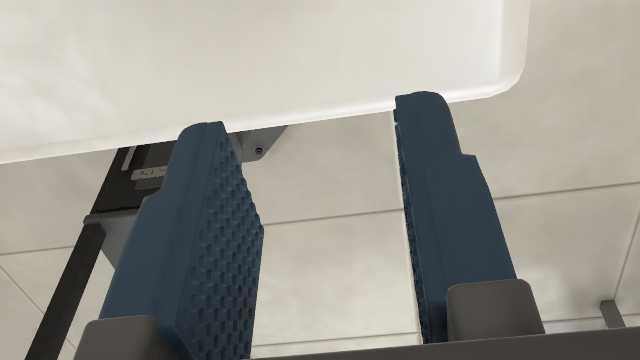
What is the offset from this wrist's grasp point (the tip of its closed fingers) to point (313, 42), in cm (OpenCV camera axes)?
(-0.4, -6.3, 12.9)

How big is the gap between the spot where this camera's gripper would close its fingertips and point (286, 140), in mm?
1163

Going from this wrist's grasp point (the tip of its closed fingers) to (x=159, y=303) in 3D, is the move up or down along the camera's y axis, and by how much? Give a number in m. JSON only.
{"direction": "down", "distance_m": 0.022}

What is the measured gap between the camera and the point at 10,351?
6.440 ft

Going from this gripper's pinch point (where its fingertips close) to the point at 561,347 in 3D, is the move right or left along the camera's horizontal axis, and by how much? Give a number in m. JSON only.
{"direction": "right", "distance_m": 0.027}

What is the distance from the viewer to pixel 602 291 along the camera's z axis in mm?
1671

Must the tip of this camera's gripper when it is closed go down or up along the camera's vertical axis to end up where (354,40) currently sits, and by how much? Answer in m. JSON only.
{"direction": "up", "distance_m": 0.064}

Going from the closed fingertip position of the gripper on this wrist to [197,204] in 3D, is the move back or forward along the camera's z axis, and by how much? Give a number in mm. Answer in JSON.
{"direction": "back", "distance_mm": 29}

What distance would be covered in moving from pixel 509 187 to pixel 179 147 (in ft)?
4.471

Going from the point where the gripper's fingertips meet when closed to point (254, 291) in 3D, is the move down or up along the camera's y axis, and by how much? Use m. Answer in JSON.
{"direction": "down", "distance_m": 0.028}

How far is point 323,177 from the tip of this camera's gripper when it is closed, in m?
1.236

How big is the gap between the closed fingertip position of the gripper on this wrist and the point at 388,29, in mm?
145

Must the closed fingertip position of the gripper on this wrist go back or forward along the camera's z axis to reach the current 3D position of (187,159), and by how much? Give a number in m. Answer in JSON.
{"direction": "back", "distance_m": 0.020}

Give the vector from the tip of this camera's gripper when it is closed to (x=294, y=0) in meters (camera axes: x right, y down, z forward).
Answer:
(-0.012, -0.078, 0.115)

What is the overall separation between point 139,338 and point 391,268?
156.5 cm

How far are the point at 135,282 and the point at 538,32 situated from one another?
114.7 centimetres

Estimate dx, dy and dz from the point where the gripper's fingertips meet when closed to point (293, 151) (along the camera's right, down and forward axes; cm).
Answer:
(-6.4, -6.6, 118.0)

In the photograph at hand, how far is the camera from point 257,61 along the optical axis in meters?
0.268

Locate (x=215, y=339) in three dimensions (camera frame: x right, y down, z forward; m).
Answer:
(-0.019, 0.029, 0.099)

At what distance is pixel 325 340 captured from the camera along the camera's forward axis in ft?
6.177
